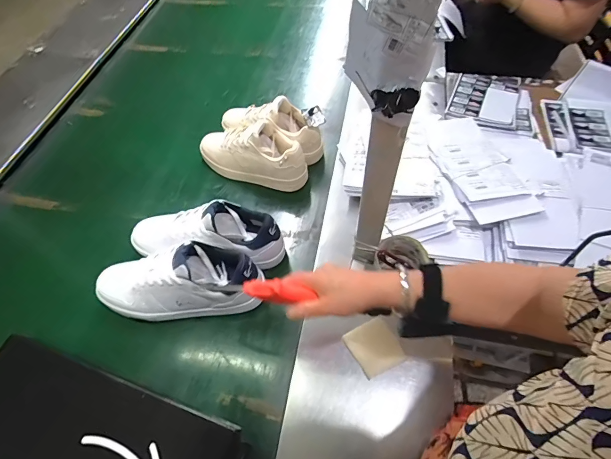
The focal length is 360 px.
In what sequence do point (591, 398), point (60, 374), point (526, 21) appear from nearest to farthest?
point (591, 398) < point (60, 374) < point (526, 21)

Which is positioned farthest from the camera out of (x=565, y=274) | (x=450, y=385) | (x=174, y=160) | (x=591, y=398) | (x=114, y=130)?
(x=114, y=130)

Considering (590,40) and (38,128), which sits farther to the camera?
(590,40)

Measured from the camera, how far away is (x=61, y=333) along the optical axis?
37.90 inches

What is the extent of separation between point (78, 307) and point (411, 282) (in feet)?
3.115

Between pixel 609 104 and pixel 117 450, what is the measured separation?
1.116 meters

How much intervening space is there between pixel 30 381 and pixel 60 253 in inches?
22.53

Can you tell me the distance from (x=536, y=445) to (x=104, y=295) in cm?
61.8

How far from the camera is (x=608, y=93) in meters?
0.824

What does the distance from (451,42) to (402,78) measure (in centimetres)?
87.8

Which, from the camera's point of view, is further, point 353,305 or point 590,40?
point 590,40

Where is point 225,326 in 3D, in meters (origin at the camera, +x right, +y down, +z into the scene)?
(-0.138, 0.168, 0.624)

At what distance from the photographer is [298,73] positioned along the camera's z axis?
1.037 meters

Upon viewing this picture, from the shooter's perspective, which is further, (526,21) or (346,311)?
(526,21)

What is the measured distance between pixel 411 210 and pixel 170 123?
662 millimetres

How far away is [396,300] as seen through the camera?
0.409 m

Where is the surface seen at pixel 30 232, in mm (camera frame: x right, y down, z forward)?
(-696, 8, 911)

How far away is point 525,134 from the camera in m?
0.806

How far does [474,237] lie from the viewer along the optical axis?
25.68 inches

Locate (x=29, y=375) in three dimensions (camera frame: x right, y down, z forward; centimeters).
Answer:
(-37.8, 20.0, 49.5)

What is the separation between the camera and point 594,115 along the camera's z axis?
80.5 cm

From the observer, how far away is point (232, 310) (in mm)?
607

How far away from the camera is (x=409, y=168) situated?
69.1 centimetres
